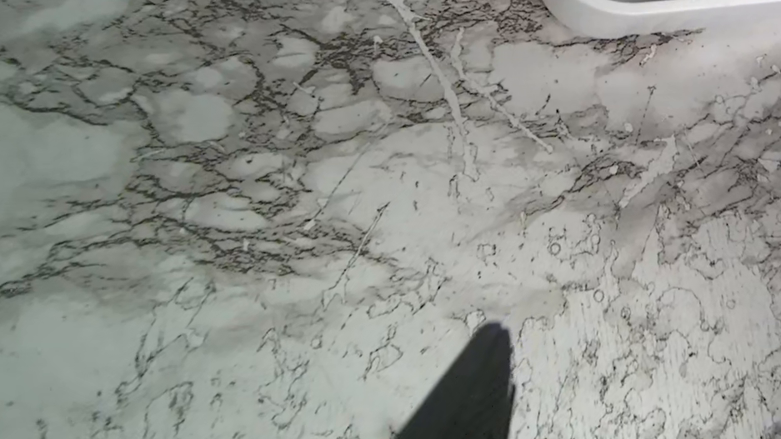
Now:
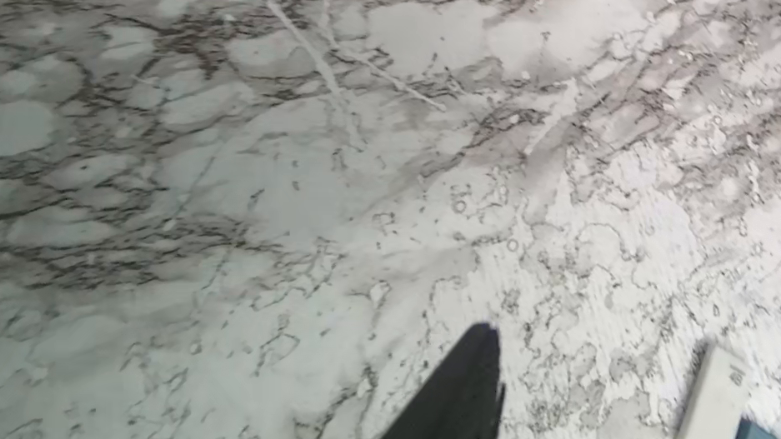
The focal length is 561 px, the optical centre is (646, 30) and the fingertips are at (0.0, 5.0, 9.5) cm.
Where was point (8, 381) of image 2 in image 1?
[172, 343]
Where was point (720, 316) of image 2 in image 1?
out of view
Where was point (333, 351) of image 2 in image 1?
[430, 369]
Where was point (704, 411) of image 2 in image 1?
out of view
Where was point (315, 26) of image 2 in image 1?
[448, 55]
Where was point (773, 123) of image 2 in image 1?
out of view
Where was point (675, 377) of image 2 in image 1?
out of view
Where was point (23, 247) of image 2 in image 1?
[196, 226]
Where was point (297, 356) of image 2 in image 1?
[399, 367]
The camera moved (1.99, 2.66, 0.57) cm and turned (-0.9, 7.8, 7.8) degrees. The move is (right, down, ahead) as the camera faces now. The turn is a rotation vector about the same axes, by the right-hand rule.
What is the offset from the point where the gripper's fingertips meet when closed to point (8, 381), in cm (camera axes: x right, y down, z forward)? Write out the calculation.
In image 1: (172, 343)
Lens distortion: small
Without the rotation = (172, 343) rotated by (0.9, -7.8, -7.8) degrees = (85, 446)
Shift in x = 85 - 8 = 77 px
Pixels from centre = 85 - 646 = -561 px
Depth = (focal length * move right - pixels from centre * move ahead) / shift = (561 * 1.99 - (-561) * 0.57) / 77 = (1116.39 - (-319.77)) / 77 = 1436.16 / 77 = 18.7 cm
Right of the camera ~ -21.4 cm
Down from the camera ~ 11.0 cm
Offset = (right, down, depth) - fingertips = (-21.4, 11.0, 18.7) - (0.0, 5.0, 9.5) = (-21.4, 6.0, 9.2) cm
Would the fingertips close on that exact spot? no
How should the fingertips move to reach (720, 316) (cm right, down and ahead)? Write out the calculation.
In image 1: out of view, so can't triangulate
Estimated depth ~ 29.0 cm
Right of the camera ~ 3.8 cm
Down from the camera ~ 13.9 cm
Offset = (right, down, depth) - fingertips = (3.8, 13.9, 29.0) - (0.0, 5.0, 9.5) = (3.8, 8.9, 19.5) cm
Would the fingertips close on that exact spot? no
